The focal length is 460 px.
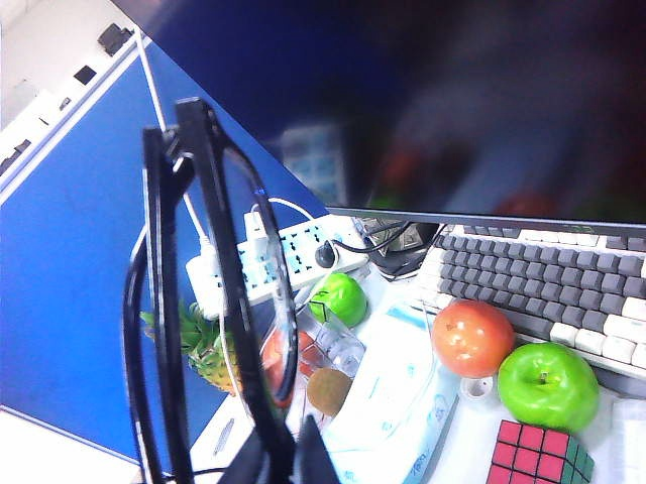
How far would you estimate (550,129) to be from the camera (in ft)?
0.818

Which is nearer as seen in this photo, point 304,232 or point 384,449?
point 384,449

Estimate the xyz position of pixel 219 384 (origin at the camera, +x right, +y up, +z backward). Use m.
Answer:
(-0.166, -0.219, -0.698)

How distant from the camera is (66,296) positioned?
62.5cm

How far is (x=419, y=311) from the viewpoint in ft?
1.859

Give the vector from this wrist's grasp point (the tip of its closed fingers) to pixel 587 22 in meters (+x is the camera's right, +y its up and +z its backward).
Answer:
(0.113, 0.125, -0.089)

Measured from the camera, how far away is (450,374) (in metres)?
0.492

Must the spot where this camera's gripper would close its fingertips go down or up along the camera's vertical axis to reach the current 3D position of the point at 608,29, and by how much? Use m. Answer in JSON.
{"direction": "up", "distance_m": 0.122}

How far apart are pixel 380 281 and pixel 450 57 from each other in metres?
0.492

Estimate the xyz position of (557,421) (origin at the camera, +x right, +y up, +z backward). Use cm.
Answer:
(18.5, -14.7, -37.4)

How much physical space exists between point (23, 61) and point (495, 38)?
21.929 ft

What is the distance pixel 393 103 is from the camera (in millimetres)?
297

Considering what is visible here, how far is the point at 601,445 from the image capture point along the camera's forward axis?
1.270 ft

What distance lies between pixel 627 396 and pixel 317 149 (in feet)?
1.137

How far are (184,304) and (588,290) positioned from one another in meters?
0.519

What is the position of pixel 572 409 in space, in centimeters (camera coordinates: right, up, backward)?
(19.6, -13.6, -37.1)

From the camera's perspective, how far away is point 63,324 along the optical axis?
627 mm

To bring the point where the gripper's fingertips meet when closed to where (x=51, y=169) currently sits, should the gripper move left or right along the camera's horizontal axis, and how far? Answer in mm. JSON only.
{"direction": "left", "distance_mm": 348}

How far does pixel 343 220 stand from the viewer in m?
0.754

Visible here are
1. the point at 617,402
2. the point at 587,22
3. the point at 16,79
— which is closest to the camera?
the point at 587,22

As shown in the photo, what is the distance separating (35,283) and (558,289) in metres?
0.625

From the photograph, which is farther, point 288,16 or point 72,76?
point 72,76

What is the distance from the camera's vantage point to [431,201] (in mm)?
399

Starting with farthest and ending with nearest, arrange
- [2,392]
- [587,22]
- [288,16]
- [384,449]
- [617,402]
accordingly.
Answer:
[2,392] → [384,449] → [617,402] → [288,16] → [587,22]

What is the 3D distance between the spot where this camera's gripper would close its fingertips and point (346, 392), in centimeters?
49.5

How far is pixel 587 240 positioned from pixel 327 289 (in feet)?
1.096

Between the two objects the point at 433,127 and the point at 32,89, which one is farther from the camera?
the point at 32,89
